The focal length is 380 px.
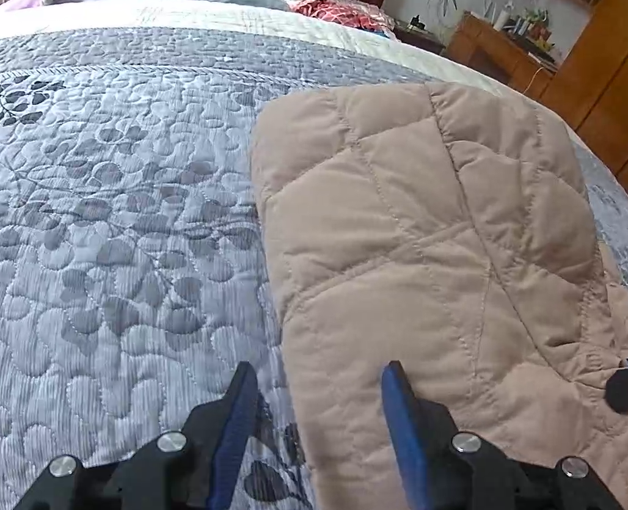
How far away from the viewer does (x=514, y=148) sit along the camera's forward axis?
16.2cm

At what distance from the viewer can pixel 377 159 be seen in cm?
16.2

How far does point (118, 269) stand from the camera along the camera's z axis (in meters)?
0.197

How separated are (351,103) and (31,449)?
9.31 inches

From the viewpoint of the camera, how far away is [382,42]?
0.648 m

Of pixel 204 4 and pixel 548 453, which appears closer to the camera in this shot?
pixel 548 453

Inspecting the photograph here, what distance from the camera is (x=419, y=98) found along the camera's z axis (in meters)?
0.176

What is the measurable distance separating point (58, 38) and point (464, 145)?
1.780ft

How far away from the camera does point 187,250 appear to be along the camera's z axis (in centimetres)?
21.9

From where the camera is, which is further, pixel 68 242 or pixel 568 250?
pixel 68 242

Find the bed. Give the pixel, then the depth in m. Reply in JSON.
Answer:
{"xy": [43, 247], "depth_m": 0.190}

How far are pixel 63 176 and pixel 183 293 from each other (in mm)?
141

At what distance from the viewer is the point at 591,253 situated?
0.504 ft

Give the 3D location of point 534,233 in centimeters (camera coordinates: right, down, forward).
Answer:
(9.9, -1.1, 14.8)

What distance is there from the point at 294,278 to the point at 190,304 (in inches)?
3.00

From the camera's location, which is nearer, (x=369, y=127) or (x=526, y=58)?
(x=369, y=127)

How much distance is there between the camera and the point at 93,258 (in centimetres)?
19.6

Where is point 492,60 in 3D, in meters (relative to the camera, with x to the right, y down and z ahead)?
(1.323, -1.488, 2.305)
